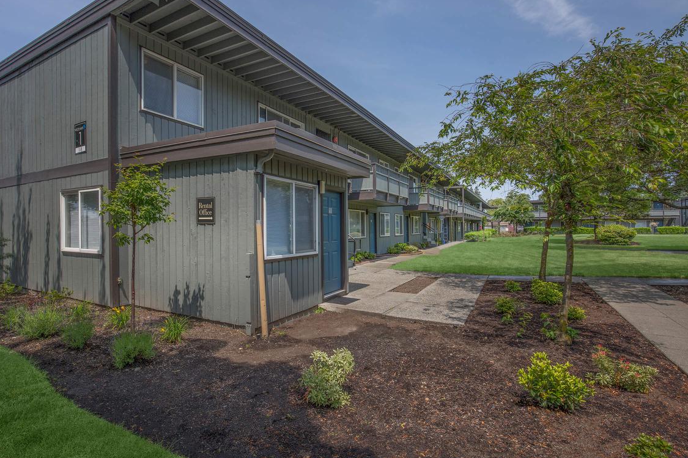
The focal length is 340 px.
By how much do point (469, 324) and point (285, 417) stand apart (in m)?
4.18

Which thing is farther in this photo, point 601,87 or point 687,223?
point 687,223

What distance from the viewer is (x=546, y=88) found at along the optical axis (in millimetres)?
4574

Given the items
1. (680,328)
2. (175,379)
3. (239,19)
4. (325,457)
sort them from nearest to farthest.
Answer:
(325,457)
(175,379)
(680,328)
(239,19)

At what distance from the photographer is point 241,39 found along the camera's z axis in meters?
7.66

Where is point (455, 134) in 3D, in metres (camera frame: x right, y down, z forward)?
(2.37, -2.01, 7.26)

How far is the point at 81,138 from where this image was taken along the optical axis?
7.50 meters

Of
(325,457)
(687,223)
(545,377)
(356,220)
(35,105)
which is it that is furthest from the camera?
(687,223)

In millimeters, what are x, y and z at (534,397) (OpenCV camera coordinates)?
(1859, 1643, 3301)

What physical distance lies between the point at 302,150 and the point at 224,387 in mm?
3876

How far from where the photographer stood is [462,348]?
4.96 meters

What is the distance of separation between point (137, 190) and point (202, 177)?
149cm

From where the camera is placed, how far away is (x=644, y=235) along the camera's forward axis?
42.3 meters

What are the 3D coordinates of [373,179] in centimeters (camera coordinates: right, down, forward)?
(123, -203, 1396)

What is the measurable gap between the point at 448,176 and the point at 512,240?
103 feet

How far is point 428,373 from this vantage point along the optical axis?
162 inches

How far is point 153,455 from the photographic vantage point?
101 inches

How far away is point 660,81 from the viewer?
4022 millimetres

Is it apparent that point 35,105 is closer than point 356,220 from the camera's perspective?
Yes

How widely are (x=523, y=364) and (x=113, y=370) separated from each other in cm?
516

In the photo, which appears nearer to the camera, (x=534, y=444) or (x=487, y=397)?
(x=534, y=444)

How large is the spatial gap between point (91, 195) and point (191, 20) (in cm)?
431

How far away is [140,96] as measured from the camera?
23.3ft
